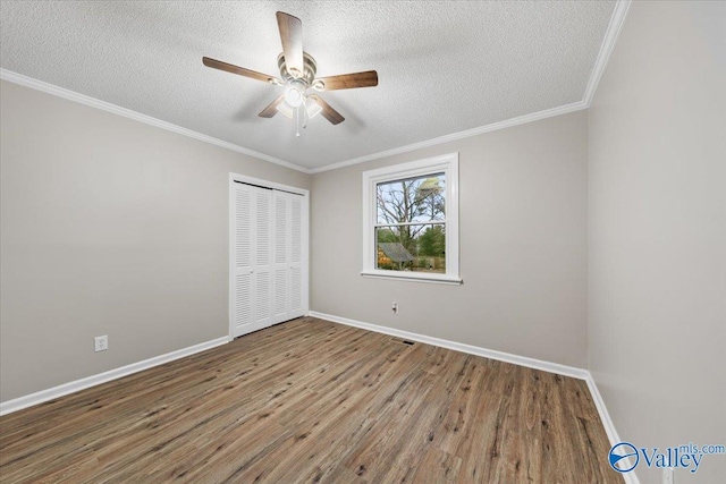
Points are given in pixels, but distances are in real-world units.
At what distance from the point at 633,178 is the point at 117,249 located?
3.93m

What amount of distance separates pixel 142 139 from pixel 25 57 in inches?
33.7

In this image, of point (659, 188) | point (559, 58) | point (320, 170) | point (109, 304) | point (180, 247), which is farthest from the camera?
point (320, 170)

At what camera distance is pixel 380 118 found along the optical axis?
2.59 meters

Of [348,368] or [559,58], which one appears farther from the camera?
[348,368]

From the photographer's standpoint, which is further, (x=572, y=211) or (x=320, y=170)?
(x=320, y=170)

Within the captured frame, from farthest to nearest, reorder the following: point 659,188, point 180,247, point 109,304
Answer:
point 180,247, point 109,304, point 659,188

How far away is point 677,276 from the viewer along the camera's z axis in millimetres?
921

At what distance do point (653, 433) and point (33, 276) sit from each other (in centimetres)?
400

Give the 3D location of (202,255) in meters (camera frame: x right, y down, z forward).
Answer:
(-1.93, 0.16, 3.00)

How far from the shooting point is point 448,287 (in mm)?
3023

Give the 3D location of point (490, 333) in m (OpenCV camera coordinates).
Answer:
(1.40, 1.01, 2.74)

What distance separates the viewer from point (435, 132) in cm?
292

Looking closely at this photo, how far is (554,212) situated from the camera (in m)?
2.43

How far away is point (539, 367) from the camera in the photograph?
2473 mm

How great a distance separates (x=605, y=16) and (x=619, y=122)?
1.95 ft

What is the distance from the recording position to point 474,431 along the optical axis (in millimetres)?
1686

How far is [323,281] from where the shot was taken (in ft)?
13.7

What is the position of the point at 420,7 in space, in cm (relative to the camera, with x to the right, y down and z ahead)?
(32, -129, 138)

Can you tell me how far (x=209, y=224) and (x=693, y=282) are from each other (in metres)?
3.75

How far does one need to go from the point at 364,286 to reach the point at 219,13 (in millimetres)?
3138

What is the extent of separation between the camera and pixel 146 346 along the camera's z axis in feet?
8.33
